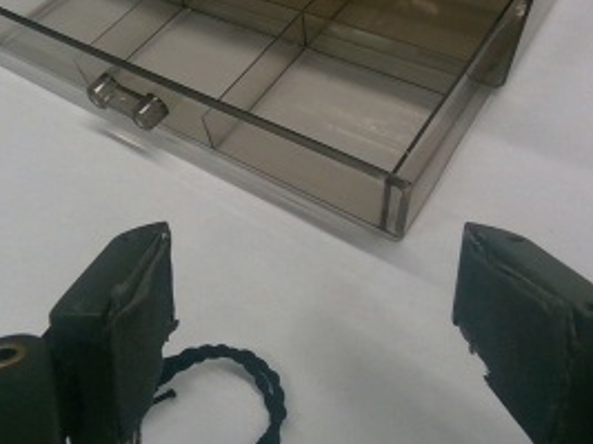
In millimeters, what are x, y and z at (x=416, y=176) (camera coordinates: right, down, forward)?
(42, -16, 172)

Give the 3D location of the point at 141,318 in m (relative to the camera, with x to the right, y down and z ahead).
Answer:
(-0.024, 0.015, 0.072)

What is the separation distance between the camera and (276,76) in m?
0.208

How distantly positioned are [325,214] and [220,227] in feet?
0.119

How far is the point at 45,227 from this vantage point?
17.3cm

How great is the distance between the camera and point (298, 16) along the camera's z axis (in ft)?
0.720

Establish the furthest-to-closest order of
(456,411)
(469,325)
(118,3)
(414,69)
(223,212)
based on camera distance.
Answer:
(118,3)
(414,69)
(223,212)
(456,411)
(469,325)

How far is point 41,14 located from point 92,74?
0.089 m

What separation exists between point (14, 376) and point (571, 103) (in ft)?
0.652

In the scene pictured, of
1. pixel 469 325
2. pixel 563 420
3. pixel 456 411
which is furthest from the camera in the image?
pixel 456 411

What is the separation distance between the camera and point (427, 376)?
13.5 centimetres

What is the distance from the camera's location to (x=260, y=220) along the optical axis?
0.168m

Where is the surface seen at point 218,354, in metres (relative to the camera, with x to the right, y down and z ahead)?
(-0.022, 0.038, 0.136)

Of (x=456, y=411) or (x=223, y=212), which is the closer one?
(x=456, y=411)

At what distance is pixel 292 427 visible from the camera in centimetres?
13.0

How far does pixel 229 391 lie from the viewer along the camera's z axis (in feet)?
0.444

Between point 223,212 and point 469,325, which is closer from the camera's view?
point 469,325

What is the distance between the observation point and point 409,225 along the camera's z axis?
6.36 inches

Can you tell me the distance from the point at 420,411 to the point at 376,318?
28mm

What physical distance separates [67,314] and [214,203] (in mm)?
114

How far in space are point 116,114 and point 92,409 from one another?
0.542 ft

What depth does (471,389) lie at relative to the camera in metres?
0.132

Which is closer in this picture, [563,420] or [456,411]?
[563,420]
